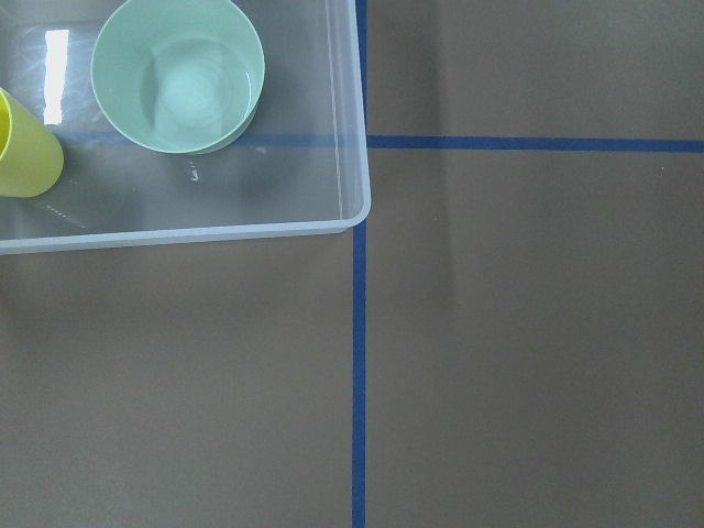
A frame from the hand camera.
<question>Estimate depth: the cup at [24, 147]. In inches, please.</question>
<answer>Roughly 13.2 inches.</answer>
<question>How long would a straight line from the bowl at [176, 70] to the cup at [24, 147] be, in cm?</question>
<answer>Roughly 12.3 centimetres.</answer>
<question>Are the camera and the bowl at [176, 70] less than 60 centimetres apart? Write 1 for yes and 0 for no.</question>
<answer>1</answer>
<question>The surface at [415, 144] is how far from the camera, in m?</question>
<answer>Roughly 0.399 metres.</answer>
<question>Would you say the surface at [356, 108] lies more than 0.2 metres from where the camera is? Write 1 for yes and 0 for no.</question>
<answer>1</answer>
